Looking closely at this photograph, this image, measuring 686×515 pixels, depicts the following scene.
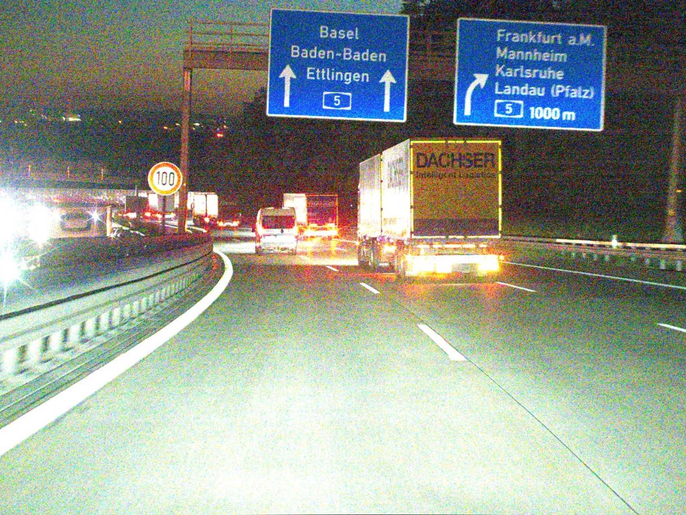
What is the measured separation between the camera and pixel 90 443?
10488 millimetres

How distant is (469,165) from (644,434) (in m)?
28.3

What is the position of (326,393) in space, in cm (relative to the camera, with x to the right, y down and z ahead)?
(-15, 126, 1365)

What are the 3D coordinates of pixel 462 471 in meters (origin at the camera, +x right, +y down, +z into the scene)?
(0.76, 1.35, 9.31)

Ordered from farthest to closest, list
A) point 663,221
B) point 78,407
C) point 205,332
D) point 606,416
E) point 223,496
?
point 663,221 > point 205,332 > point 78,407 > point 606,416 > point 223,496

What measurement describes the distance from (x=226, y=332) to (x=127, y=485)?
12.9 metres

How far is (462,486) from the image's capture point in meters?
8.75

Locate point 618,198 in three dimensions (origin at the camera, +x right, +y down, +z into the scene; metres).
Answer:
(13.44, -2.87, 71.33)

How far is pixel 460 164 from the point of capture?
39005mm

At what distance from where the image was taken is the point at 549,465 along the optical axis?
31.2 feet

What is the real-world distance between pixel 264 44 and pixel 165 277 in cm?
3079

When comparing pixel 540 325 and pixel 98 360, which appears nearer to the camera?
pixel 98 360

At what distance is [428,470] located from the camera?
9.48 metres

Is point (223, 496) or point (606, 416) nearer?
point (223, 496)

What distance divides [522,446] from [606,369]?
5.88 m

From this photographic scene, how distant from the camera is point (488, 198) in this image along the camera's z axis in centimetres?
3907

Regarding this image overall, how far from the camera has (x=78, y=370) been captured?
52.9ft

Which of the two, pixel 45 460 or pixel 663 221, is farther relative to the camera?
pixel 663 221

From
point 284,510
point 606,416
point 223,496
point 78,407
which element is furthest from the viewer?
point 78,407

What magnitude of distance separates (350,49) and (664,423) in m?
44.3

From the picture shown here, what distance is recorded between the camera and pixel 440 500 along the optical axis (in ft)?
27.4

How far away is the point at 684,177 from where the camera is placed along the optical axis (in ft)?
188

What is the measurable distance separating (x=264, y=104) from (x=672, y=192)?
69.0ft
